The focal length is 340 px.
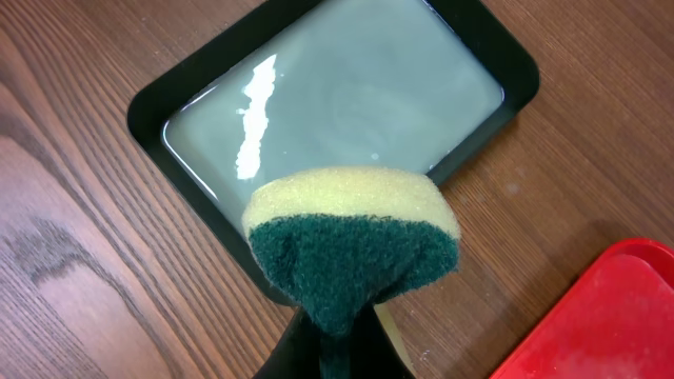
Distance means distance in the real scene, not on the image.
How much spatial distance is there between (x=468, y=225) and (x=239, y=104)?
0.702ft

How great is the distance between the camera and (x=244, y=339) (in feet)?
0.851

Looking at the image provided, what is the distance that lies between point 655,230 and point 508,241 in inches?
5.50

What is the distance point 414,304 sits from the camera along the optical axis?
0.899 ft

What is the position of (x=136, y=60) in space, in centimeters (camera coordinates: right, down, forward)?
(-16.6, -10.8, 28.0)

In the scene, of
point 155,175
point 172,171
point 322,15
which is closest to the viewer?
point 172,171

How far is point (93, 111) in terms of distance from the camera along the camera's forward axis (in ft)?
0.891

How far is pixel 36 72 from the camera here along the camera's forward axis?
10.71 inches

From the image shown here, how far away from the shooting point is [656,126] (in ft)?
1.034

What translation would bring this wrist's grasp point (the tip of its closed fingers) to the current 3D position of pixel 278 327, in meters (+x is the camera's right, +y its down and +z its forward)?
(-0.045, 0.072, 0.167)

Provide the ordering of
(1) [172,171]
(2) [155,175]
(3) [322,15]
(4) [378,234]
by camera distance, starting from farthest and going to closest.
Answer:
(3) [322,15] > (2) [155,175] > (1) [172,171] > (4) [378,234]

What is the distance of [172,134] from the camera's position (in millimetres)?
270

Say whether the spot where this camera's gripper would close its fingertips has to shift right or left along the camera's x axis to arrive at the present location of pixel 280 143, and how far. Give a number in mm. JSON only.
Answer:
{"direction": "left", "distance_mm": 45}

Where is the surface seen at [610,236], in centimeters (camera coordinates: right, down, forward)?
(23.9, 4.0, 29.6)

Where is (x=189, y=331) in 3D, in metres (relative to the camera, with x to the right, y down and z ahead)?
(-0.112, 0.106, 0.257)

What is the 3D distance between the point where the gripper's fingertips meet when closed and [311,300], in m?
0.019

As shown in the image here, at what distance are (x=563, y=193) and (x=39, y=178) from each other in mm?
432

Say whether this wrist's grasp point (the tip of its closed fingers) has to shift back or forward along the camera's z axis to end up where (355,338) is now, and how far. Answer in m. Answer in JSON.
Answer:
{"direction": "back", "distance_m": 0.025}

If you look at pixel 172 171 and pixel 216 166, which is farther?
pixel 216 166

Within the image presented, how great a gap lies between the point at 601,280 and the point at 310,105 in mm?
290

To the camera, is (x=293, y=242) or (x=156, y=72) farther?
(x=156, y=72)

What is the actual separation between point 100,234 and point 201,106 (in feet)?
0.411

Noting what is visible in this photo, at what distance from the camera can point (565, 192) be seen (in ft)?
0.978

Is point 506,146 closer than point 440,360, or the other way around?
point 440,360

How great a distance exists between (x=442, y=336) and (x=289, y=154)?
7.54 inches

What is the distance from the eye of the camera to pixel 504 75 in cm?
28.7

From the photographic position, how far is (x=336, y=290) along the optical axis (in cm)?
7.8
